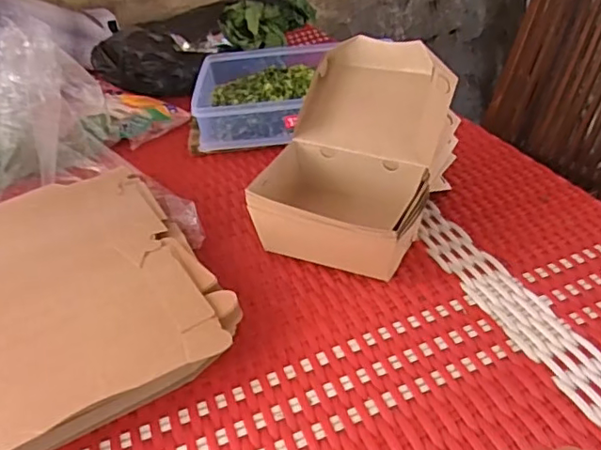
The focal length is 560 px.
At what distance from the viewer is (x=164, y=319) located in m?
0.438

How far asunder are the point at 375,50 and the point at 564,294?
27.6 cm

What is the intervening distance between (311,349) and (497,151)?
35.1cm

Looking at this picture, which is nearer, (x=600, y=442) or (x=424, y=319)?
(x=600, y=442)

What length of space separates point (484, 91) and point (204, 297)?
1.439 meters

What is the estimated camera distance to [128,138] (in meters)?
0.769

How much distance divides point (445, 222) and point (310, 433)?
25.9cm

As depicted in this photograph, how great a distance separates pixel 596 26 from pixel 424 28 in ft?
1.570

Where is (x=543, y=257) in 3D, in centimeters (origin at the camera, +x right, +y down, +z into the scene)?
(21.4, 2.9, 48.1)

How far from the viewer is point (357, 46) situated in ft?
1.754

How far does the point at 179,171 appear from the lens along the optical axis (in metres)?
0.701

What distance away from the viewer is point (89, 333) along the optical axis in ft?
1.421

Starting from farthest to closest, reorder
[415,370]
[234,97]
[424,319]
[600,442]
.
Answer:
[234,97] > [424,319] > [415,370] > [600,442]

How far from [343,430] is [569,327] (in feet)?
0.620

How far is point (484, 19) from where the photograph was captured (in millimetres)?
1549

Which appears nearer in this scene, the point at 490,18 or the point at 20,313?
the point at 20,313

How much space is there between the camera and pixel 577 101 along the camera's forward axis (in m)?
1.178

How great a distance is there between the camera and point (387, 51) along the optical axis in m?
0.516

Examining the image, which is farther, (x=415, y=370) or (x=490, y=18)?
(x=490, y=18)

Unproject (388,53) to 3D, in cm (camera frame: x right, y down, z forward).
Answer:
(8.2, -15.9, 51.5)

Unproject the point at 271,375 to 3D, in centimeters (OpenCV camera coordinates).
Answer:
(-2.1, 11.0, 42.0)

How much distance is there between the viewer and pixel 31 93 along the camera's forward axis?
725mm

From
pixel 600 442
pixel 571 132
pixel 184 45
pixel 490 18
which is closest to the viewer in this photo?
pixel 600 442
